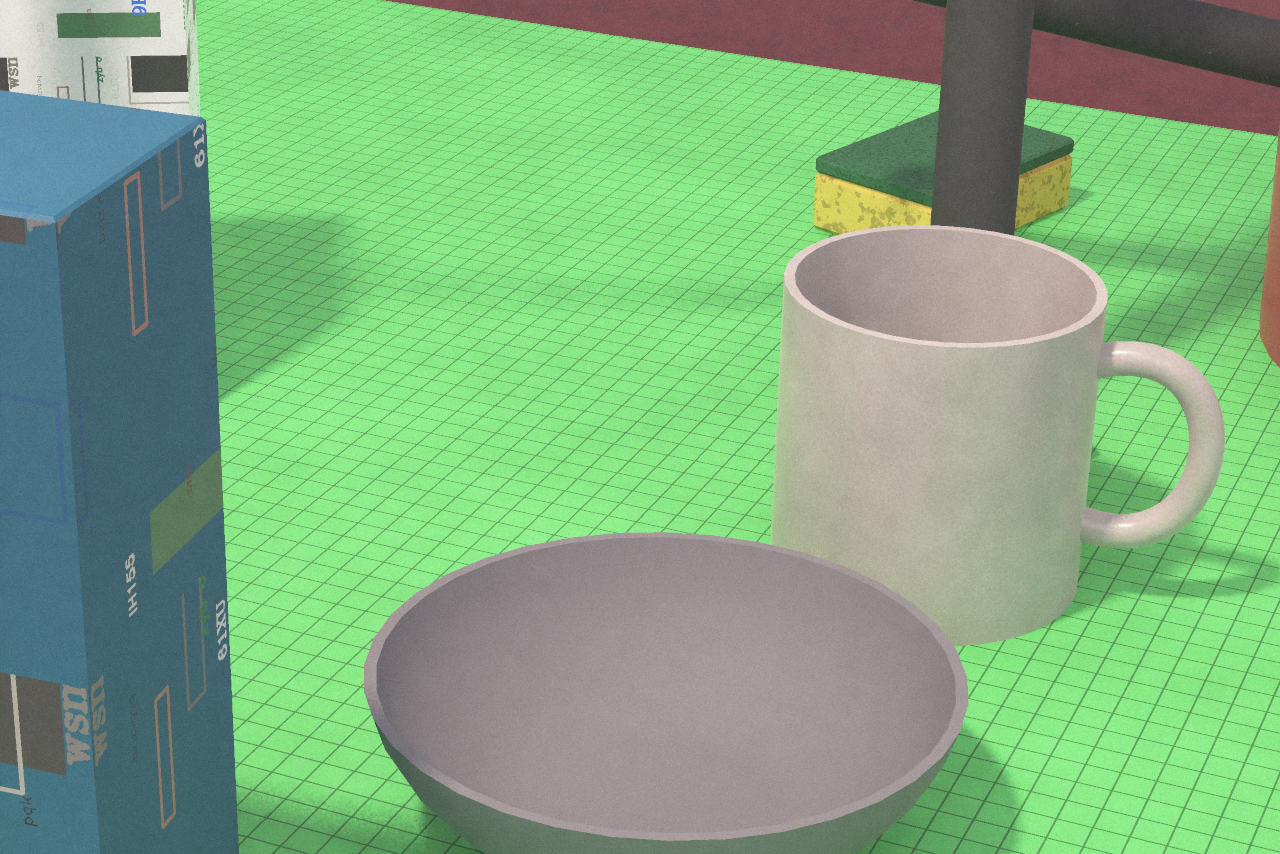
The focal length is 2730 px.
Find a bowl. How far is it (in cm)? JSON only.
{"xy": [664, 699], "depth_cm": 71.9}
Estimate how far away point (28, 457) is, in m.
0.508
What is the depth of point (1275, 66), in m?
0.917
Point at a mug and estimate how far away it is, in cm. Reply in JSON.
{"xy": [961, 424], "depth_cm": 73.5}
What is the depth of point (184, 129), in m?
0.531
